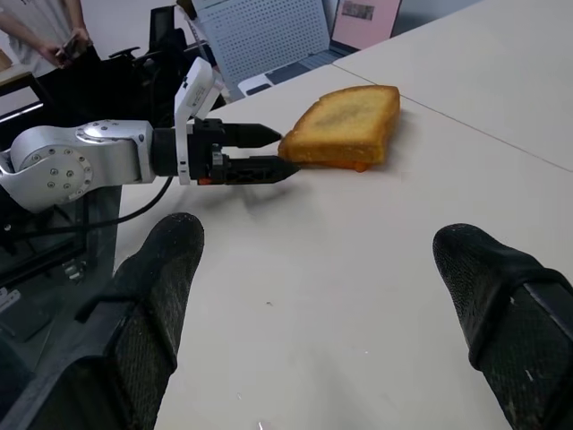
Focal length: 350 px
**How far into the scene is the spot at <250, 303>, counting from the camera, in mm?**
263 mm

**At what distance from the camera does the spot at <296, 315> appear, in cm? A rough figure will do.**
24 cm

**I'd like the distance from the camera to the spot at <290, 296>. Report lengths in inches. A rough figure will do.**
10 in

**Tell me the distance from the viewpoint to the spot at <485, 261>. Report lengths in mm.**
78 mm

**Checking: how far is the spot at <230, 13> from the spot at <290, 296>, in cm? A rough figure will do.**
126 cm

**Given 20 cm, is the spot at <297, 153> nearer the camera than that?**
no

